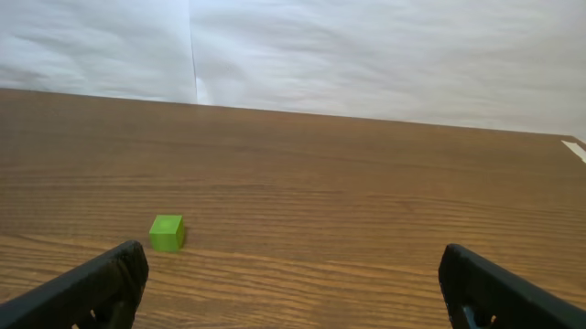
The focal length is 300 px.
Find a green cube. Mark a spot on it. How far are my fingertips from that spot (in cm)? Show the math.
Where the fingertips would meet: at (292, 259), depth ≈ 9.9 cm
Green cube: at (168, 231), depth ≈ 30.0 cm
Ahead = object depth − fingertip depth = 30.0 − 9.9 = 20.1 cm
Right of the fingertips ≈ -12.5 cm
Down from the fingertips ≈ 3.4 cm
Distance = √(ahead² + right² + down²) = √(20.1² + (-12.5)² + 3.4²) = 23.9 cm
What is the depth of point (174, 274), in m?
0.286
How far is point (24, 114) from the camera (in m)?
0.547
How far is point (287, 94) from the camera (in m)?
0.619
